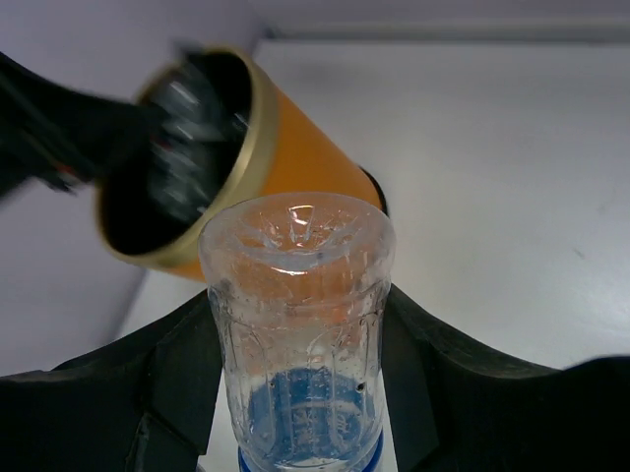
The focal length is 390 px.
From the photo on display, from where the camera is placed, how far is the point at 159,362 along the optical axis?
7.9cm

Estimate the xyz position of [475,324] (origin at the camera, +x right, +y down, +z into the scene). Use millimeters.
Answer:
(167, 90, 408)

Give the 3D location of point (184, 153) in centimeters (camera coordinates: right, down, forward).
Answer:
(-11.9, -7.7, 35.0)

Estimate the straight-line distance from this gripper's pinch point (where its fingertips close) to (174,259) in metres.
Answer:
0.188

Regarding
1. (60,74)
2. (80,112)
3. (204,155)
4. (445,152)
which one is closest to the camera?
(80,112)

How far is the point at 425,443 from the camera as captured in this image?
80 millimetres

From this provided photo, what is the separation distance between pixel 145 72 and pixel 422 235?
0.531 metres

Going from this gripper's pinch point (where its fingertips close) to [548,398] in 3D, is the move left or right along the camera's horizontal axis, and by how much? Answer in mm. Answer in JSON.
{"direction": "right", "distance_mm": 31}

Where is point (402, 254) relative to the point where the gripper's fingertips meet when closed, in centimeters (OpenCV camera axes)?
(10.8, -0.1, 32.3)

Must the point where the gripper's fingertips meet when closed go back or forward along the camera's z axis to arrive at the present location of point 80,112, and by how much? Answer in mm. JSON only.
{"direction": "forward", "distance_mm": 105}

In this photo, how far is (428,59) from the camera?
1.751 feet

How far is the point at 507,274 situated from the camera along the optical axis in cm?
40.6

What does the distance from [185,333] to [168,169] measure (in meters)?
0.290

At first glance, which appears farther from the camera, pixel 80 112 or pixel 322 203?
pixel 80 112

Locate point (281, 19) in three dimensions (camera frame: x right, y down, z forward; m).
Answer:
(-0.067, -0.412, 0.723)

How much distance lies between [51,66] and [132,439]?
0.661 metres

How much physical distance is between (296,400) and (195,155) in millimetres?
282

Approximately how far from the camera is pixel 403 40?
1.858ft

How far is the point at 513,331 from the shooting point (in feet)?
1.271

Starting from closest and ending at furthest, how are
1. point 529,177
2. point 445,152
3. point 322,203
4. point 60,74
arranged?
point 322,203 → point 529,177 → point 445,152 → point 60,74

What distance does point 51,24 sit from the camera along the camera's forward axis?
535 millimetres

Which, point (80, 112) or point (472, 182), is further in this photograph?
point (472, 182)

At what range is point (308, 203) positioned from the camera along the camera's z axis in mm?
176

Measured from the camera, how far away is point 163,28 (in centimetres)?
64.5

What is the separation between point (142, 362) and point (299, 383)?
0.059 meters

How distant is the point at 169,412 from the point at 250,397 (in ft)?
0.146

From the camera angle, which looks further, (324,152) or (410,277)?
(410,277)
